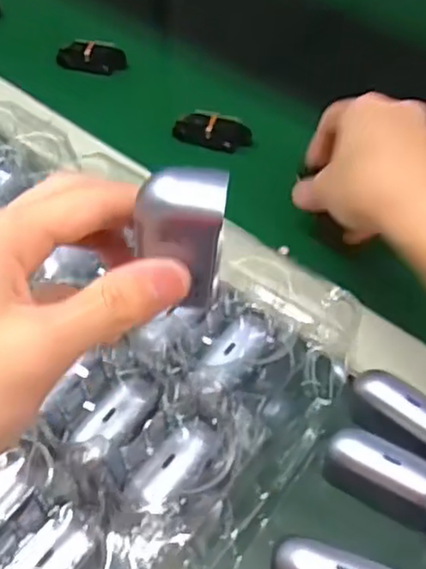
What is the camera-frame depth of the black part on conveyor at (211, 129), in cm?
49.6
